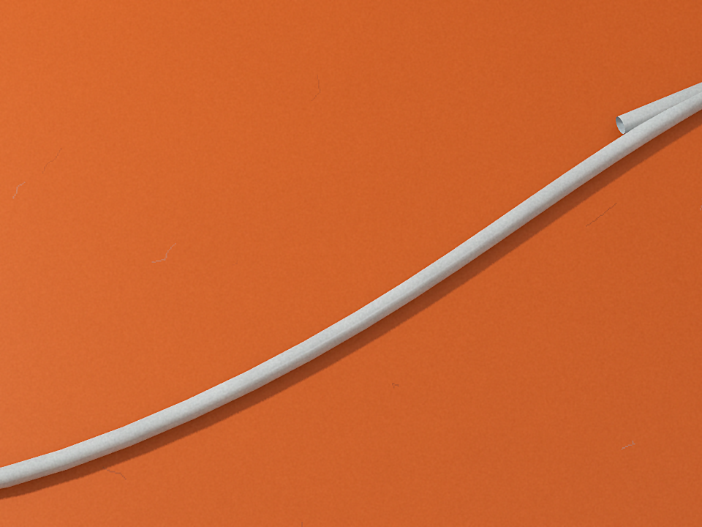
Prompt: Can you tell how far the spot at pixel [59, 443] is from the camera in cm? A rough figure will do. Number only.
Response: 52

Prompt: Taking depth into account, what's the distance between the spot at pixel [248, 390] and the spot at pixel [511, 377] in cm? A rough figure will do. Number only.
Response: 8

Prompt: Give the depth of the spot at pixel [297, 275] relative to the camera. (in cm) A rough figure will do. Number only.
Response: 55

